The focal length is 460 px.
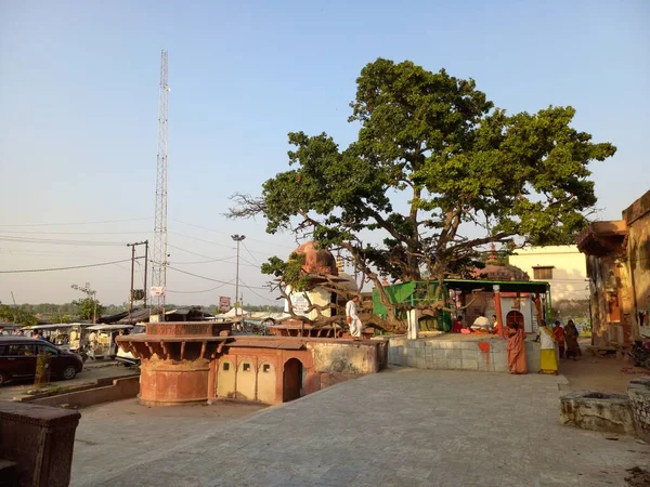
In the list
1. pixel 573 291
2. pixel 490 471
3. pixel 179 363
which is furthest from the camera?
pixel 573 291

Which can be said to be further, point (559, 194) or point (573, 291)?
point (573, 291)

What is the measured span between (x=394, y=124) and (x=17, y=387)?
1966cm

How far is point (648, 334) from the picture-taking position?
14406mm

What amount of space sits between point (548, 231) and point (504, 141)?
366 centimetres

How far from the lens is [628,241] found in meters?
16.9

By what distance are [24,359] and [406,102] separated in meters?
20.4

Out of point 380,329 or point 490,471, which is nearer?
point 490,471

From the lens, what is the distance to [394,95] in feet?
68.0

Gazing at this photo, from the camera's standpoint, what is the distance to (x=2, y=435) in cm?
401

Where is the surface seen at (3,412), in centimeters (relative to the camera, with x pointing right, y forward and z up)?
(-276, 398, -146)

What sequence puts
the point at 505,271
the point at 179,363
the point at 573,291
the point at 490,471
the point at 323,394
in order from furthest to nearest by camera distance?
the point at 573,291 > the point at 505,271 > the point at 179,363 > the point at 323,394 > the point at 490,471

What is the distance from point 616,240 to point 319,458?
16537 millimetres

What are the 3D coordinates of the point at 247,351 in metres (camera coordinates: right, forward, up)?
(-3.13, 18.73, -4.36)

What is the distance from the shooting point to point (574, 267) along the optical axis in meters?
35.9

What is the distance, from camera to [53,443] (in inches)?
150

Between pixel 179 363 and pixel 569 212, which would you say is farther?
pixel 179 363

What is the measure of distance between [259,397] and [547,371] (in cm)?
1078

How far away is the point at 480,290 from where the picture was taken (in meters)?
18.4

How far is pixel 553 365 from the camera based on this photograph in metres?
12.1

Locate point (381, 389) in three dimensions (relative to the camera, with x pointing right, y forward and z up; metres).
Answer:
(1.26, 10.28, -3.23)

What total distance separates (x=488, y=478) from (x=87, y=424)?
50.8 ft

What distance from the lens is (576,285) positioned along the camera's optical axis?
3562cm
